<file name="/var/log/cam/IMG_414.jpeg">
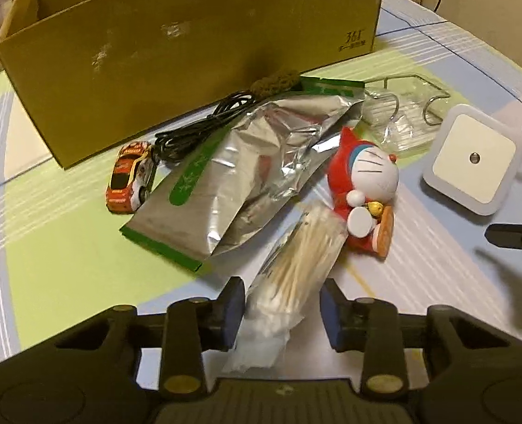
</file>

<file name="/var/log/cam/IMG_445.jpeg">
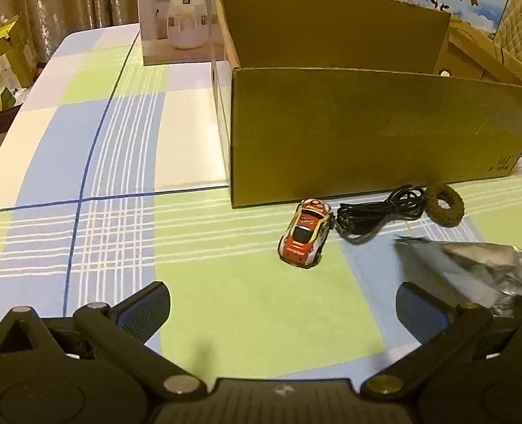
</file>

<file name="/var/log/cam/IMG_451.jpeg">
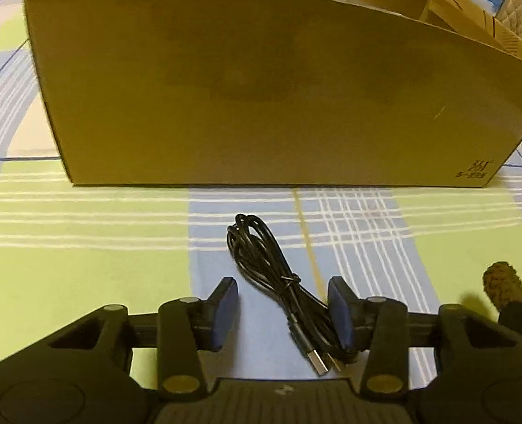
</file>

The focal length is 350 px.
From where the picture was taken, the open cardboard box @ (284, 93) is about 16.5 cm away.
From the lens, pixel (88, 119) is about 16.2 cm away.
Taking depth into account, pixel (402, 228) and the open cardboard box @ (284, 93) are 12.7 cm apart.
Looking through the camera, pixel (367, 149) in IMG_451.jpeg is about 20.8 cm away.
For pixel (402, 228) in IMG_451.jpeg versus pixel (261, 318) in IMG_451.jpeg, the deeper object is pixel (402, 228) in IMG_451.jpeg.
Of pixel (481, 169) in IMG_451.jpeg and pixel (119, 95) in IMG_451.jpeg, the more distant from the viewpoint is pixel (481, 169) in IMG_451.jpeg.
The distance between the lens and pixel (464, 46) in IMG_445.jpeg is 37.0 cm.
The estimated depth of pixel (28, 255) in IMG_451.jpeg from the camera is 16.9 cm.
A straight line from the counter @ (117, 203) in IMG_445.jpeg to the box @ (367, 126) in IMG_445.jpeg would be 22.0 cm long.
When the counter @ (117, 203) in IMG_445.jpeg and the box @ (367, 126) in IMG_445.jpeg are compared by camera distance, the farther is the counter.
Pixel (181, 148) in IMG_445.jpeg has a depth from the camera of 34.0 cm.
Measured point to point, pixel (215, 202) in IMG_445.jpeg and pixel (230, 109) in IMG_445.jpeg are 9.9 cm apart.
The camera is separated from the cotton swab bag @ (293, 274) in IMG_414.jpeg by 14.3 cm.
